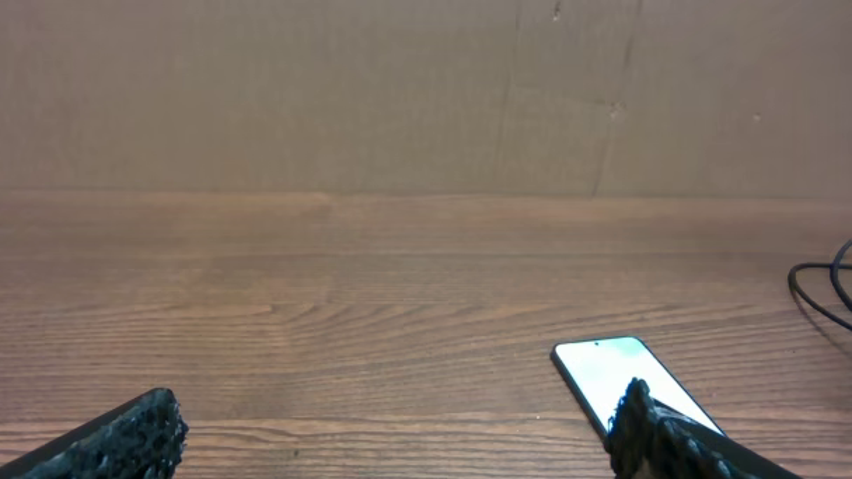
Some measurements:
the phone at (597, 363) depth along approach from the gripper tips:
20 centimetres
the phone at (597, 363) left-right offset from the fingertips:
right: 14 centimetres
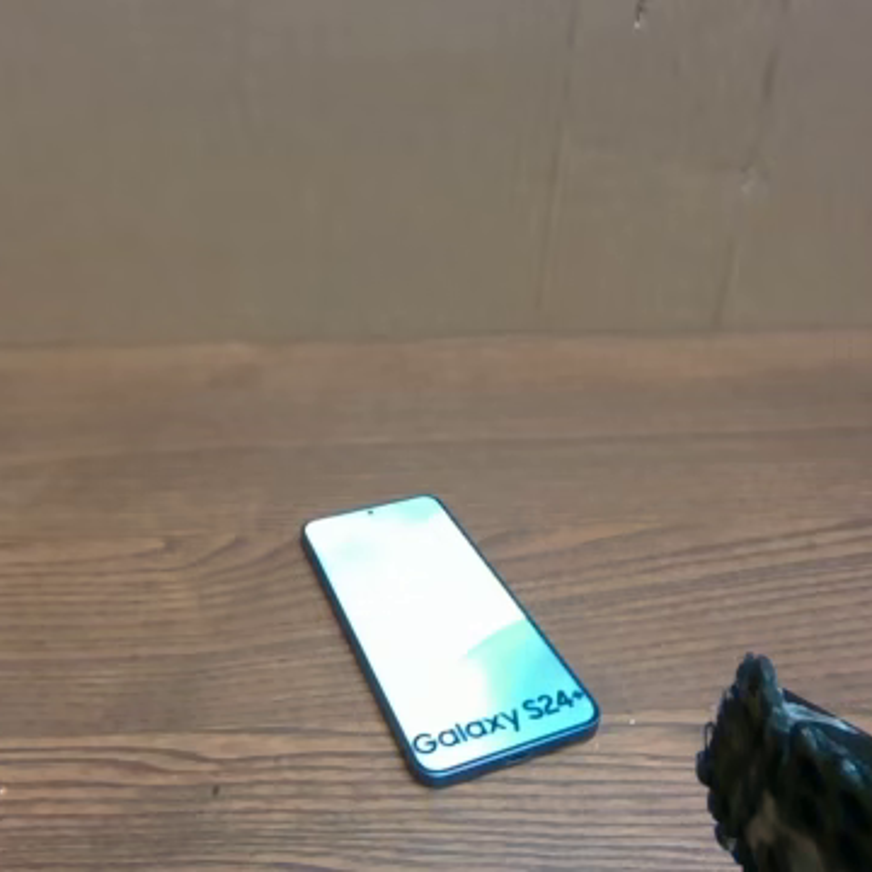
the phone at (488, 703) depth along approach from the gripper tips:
15 centimetres
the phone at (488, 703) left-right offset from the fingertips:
right: 5 centimetres
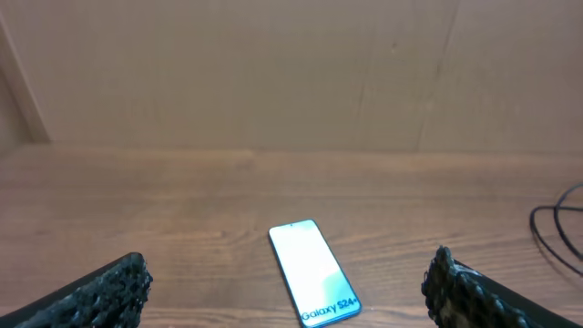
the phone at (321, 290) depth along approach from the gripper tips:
19 centimetres
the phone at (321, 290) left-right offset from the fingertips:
right: 4 centimetres
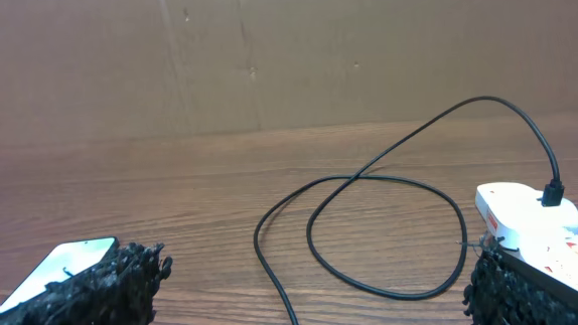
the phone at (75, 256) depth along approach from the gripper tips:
21 centimetres
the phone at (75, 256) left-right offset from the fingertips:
left: 28 centimetres
